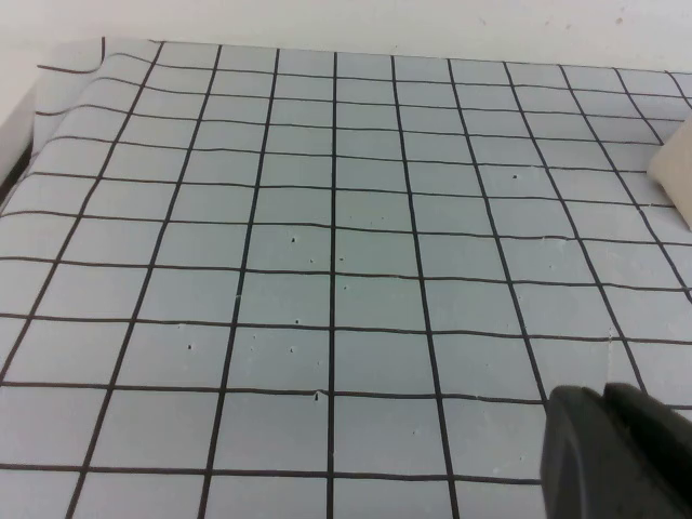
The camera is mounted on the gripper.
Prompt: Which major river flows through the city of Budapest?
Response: The Danube River

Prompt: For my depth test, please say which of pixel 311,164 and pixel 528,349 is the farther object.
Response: pixel 311,164

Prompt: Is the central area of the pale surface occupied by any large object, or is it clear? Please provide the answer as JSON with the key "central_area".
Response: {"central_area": "clear"}

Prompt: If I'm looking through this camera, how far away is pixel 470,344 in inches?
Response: 12.8

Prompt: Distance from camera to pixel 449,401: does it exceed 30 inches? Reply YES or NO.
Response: NO.

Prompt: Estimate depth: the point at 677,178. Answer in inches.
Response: 16.4

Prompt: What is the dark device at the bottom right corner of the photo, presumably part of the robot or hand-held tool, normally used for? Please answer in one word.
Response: Gripping

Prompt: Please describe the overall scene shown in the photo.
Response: The photo shows a pale surface marked with a grid of black lines, with a few small marks and specks on it. A beige object is partly visible at the right edge, and a dark shape intrudes at the bottom right corner.

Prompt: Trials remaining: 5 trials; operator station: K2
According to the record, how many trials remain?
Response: There are 5 trials remaining.

